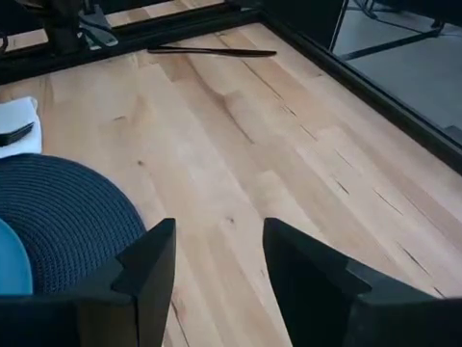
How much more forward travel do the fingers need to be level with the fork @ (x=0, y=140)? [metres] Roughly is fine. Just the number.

0.30

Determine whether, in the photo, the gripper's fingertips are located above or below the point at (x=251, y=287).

above

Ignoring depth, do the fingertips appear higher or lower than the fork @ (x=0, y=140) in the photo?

lower

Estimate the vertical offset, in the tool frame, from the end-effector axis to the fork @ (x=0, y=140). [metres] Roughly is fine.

0.05 down

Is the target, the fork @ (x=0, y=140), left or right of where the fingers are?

left

